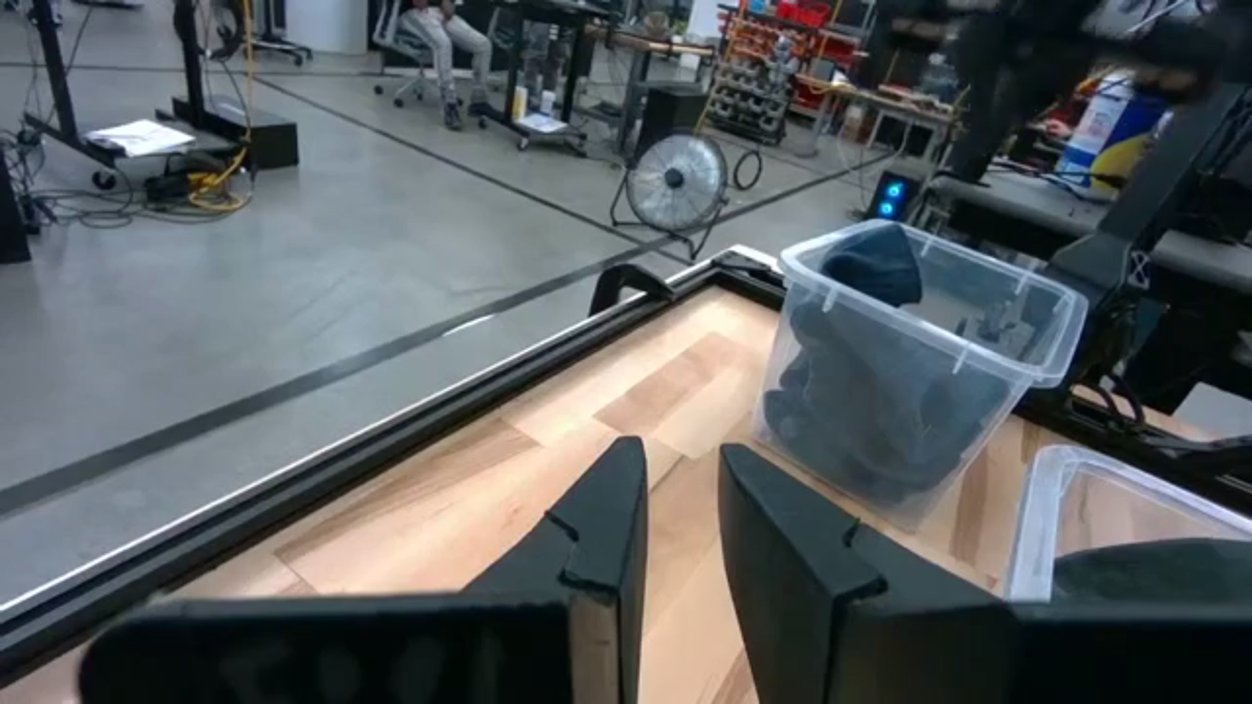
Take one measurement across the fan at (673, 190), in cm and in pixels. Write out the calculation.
Physical size ≈ 48.6 cm
Edges: (657, 227), (698, 137)
Size in pixels = √((698 - 657)² + (227 - 137)²) = 99 px
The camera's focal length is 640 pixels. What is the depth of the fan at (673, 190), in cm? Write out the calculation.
Depth = focal length · physical size / size in pixels = 640 · 48.6 / 99 = 314.2 cm
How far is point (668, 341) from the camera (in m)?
0.615
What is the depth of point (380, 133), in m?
3.663
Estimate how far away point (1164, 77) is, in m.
0.360
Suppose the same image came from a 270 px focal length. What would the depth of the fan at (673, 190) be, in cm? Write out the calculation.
Depth = focal length · physical size / size in pixels = 270 · 48.6 / 99 = 132.5 cm
